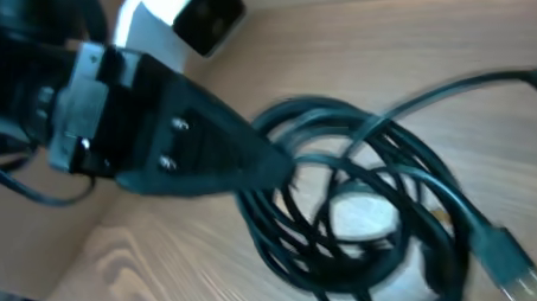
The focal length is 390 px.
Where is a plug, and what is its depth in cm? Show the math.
Pixel: (507, 263)
Edges: (490, 275), (525, 251)
Apparent span = √((525 − 490)² + (275 − 251)²) = 42 px
Physical span ≈ 1.6 cm
Depth = focal length × physical span ÷ apparent span = 390 × 1.6 ÷ 42 = 14.9 cm
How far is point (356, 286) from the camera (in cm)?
20.8
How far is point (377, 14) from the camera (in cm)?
60.6
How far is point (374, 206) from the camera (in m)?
0.44
